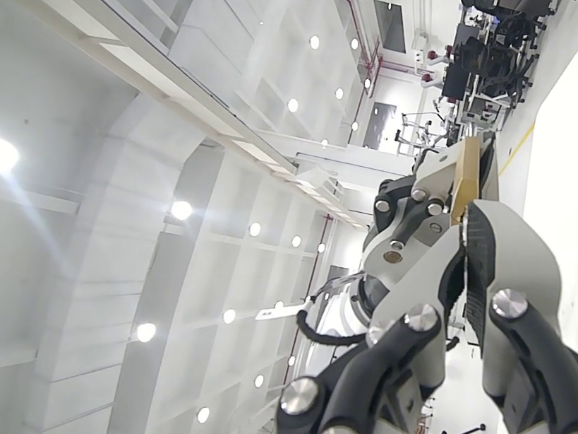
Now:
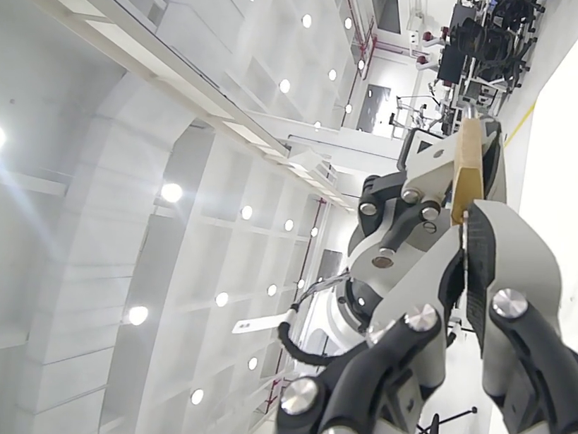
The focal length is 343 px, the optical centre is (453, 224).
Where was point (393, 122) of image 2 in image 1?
[399, 139]
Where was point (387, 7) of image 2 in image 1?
[393, 27]
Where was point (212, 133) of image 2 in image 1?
[222, 151]
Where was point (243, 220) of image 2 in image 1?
[251, 236]
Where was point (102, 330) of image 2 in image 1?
[110, 347]
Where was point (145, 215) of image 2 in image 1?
[154, 233]
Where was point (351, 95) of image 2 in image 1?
[357, 112]
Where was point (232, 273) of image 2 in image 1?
[240, 290]
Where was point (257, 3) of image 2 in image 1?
[266, 26]
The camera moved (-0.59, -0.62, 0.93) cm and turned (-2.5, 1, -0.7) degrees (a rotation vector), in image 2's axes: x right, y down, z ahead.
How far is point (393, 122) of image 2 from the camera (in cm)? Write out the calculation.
Same point in image 1: (399, 139)
Lens distortion: small
Corrected for the turn = (399, 139) rotated by (2.5, -1, 0.7) degrees = (393, 122)
Disparity in x = 393 - 393 = 0 px, too small to triangulate
Depth: about 560.1 cm
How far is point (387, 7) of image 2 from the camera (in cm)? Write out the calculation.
Same point in image 1: (393, 27)
Lens distortion: small
Corrected for the turn = (393, 27) rotated by (2.5, -1, 0.7) degrees = (388, 5)
Disparity in y = 5 - 7 = -2 px, too small to triangulate
Depth: about 564.3 cm
